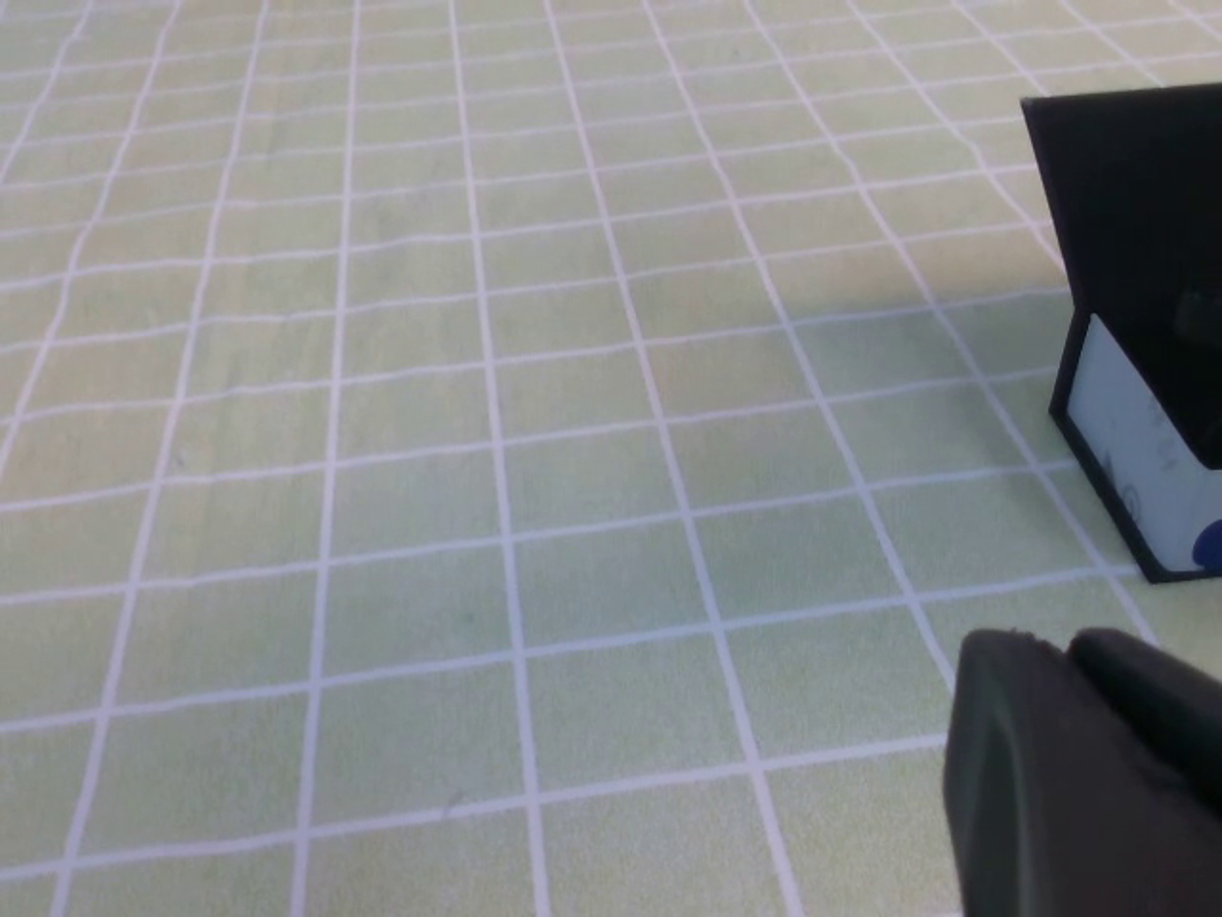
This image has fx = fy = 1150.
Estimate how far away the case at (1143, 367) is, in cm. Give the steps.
Real size ≈ 11.7 cm
Edge pixels: (1121, 93), (1161, 582)
Size in the image = √((1161 − 1121)² + (582 − 93)²) = 491 px
Distance = focal length × real size ÷ size in the image = 1150 × 11.7 ÷ 491 = 27.4 cm
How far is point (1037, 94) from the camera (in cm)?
47.0
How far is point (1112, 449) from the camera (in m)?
0.296
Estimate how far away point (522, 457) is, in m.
0.331
